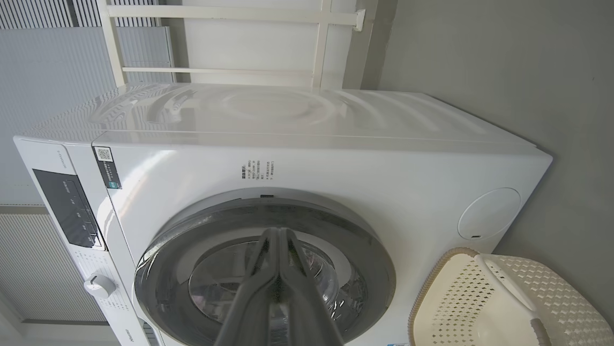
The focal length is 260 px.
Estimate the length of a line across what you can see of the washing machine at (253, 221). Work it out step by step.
Physical size ≈ 75.3 cm
Edges: (54, 220), (509, 224)
Size in pixels = √((509 - 54)² + (224 - 220)²) = 455 px
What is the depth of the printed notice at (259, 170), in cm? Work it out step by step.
Physical size ≈ 4.7 cm
Edges: (241, 170), (274, 170)
Size in pixels = 274 - 241 = 33 px
Distance = focal length × physical size / size in pixels = 260 × 4.7 / 33 = 37.0 cm
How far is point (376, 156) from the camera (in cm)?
36.7
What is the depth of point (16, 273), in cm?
149.7
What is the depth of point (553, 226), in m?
0.394
